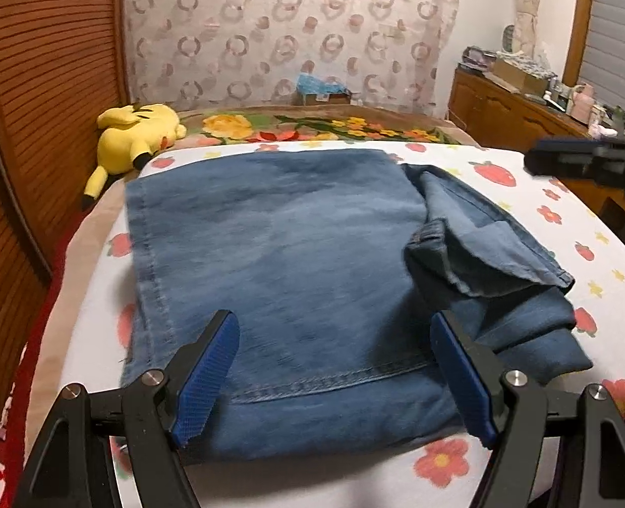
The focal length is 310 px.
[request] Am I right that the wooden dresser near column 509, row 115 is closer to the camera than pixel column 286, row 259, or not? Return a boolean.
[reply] false
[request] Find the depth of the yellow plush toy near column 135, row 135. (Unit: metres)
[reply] I'd say 0.695 metres.
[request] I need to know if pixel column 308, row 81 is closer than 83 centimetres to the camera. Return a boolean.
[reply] false
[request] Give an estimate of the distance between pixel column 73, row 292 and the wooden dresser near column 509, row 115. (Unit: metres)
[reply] Close to 2.002 metres.
